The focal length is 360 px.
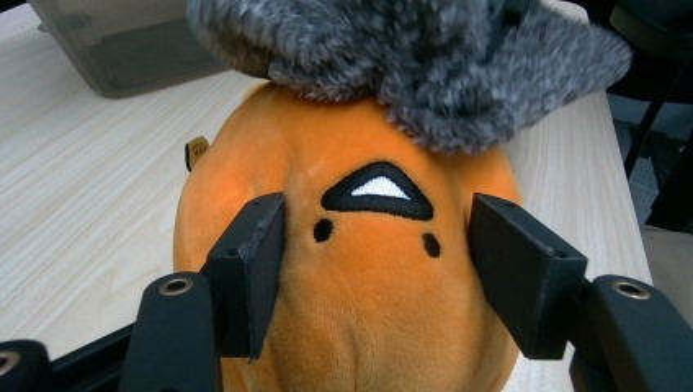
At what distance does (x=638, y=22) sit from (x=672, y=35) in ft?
0.096

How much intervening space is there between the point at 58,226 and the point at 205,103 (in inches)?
5.01

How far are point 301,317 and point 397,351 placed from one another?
0.073ft

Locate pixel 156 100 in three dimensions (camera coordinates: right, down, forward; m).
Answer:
(-0.147, -0.074, 0.273)

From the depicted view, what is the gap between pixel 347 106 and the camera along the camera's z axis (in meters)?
0.097

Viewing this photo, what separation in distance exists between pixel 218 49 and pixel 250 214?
0.225ft

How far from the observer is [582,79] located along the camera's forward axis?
10.8 centimetres

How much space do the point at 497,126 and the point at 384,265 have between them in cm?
5.2

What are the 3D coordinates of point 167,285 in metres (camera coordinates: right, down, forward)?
(-0.031, 0.016, 0.062)

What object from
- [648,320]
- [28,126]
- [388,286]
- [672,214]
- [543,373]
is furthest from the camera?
[672,214]

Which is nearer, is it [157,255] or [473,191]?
[473,191]

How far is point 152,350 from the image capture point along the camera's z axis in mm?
48

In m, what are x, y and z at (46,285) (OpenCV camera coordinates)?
(-0.145, 0.044, 0.170)

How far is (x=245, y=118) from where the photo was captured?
109 mm

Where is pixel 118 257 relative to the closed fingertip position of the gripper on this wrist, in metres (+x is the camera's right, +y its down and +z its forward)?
(-0.127, 0.025, 0.068)

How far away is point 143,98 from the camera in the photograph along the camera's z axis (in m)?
0.274

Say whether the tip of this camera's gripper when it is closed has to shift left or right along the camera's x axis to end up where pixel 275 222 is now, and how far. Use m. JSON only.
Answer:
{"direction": "left", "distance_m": 0.027}

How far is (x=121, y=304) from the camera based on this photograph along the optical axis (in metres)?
0.164

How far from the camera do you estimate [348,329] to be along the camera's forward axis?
0.077 meters

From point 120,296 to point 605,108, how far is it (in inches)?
13.49

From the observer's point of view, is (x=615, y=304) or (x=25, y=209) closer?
(x=615, y=304)

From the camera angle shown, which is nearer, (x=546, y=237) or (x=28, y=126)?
(x=546, y=237)

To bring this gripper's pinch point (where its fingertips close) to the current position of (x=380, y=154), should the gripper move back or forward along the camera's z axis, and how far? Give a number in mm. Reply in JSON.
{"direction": "back", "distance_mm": 23}

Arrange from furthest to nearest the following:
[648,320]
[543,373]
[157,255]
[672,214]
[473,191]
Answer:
1. [672,214]
2. [157,255]
3. [543,373]
4. [473,191]
5. [648,320]

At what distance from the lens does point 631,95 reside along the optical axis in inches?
42.09

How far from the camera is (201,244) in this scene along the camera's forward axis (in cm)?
9.0

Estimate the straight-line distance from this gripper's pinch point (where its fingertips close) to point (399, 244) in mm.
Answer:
31
